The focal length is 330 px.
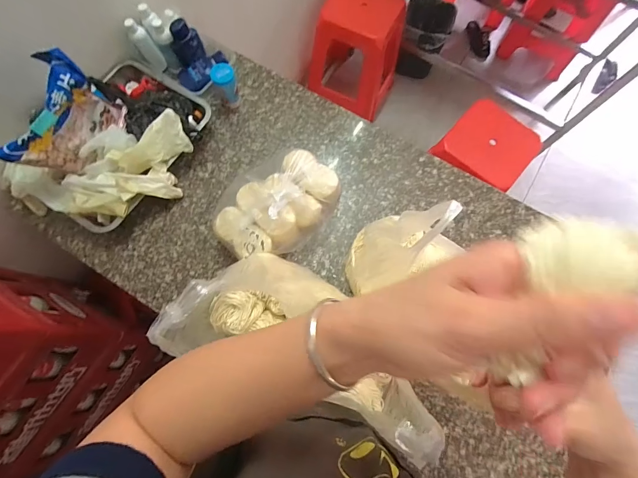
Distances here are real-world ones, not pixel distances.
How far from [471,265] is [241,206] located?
0.513 meters

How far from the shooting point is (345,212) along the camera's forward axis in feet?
2.300

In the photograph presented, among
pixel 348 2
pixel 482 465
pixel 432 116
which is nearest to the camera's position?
pixel 482 465

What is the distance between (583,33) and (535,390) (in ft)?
6.444

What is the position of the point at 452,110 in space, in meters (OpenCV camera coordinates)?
(0.670, -0.644, 1.643)

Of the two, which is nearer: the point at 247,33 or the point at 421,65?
the point at 247,33

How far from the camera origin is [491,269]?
0.473 ft

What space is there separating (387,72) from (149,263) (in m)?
1.370

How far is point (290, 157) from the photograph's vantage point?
2.129 ft

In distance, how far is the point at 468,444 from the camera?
58.0 cm

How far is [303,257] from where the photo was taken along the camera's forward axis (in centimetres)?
67.1

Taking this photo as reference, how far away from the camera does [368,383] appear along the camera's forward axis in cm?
54.0

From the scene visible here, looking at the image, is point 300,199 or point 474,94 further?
point 474,94

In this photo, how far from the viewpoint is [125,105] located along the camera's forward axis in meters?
0.718

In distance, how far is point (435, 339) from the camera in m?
0.139

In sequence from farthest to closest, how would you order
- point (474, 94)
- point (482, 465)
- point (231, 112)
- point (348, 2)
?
point (474, 94) → point (348, 2) → point (231, 112) → point (482, 465)

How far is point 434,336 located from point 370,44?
54.36 inches

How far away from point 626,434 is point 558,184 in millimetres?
1844

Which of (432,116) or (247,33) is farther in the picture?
(432,116)

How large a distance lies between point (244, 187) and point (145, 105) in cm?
29.3

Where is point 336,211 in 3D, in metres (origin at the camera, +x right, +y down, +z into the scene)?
(0.038, -0.059, 0.701)

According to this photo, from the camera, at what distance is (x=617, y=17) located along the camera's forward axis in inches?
74.04

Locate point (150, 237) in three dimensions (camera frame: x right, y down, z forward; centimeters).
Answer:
(-34.6, -0.3, 67.6)
